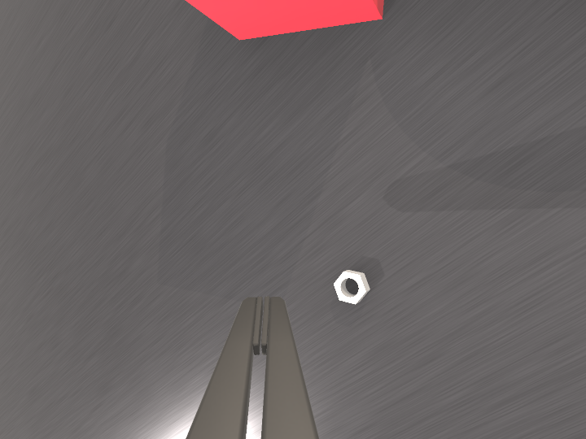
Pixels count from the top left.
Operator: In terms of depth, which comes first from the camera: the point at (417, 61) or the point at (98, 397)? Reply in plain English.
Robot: The point at (417, 61) is nearer.
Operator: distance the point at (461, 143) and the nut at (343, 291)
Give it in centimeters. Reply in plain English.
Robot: They're about 5.9cm apart.
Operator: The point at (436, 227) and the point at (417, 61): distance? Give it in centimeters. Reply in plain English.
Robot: It's about 5.2cm.
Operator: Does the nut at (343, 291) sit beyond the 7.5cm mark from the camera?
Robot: Yes
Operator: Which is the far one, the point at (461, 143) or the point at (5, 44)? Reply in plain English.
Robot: The point at (5, 44), by depth.
